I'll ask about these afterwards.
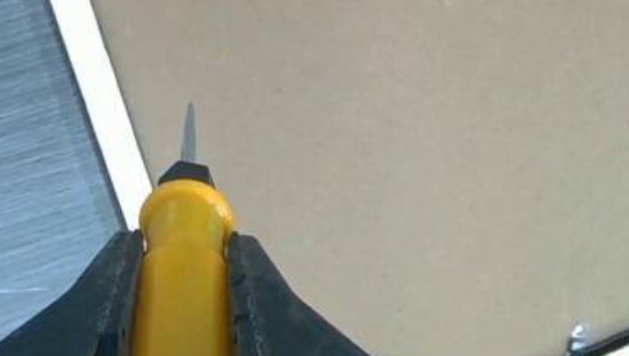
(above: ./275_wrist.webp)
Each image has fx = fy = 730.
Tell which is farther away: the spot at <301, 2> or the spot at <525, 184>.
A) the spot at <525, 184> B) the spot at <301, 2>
A) the spot at <525, 184>

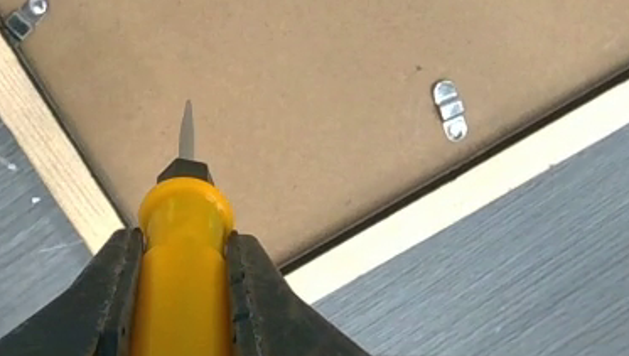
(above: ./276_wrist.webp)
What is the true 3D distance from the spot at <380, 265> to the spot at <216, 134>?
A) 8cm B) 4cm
A) 8cm

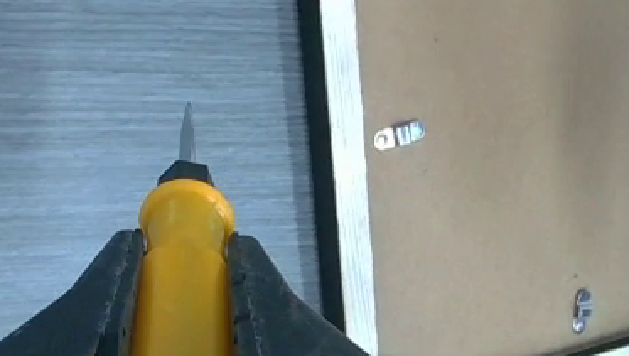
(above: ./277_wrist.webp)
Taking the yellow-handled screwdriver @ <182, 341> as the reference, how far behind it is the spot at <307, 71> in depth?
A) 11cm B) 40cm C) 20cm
C) 20cm

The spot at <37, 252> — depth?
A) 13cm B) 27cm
B) 27cm

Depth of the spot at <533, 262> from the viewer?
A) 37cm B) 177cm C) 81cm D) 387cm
A) 37cm

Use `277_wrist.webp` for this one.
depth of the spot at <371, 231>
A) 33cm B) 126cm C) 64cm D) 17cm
A) 33cm

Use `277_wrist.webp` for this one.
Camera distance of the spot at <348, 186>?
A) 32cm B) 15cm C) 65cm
A) 32cm

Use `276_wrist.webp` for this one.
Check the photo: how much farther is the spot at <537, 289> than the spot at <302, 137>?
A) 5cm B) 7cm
A) 5cm

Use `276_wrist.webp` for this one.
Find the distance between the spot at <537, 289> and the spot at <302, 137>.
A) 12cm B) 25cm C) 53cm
A) 12cm

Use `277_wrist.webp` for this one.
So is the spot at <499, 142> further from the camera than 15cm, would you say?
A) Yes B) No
A) Yes

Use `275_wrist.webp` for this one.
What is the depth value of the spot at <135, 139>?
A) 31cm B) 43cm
A) 31cm

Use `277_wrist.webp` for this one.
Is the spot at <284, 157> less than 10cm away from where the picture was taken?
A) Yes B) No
B) No

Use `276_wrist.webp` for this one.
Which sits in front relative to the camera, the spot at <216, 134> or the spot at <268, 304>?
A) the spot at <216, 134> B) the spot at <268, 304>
B) the spot at <268, 304>

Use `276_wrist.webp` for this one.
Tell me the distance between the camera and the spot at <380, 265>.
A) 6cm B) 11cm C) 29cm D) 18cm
C) 29cm

